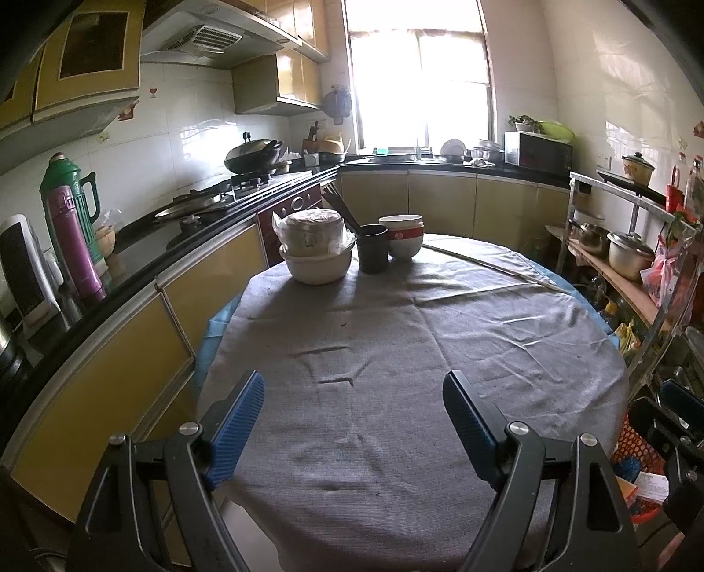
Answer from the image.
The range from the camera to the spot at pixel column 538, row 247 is 145 cm.
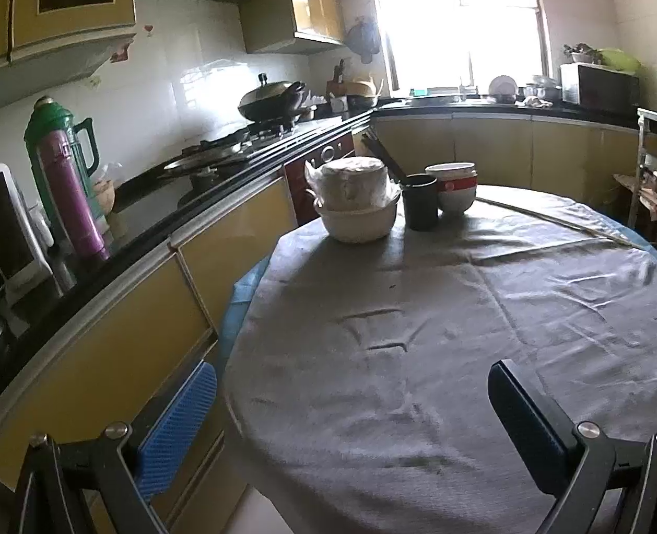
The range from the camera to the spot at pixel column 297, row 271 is 60 cm.
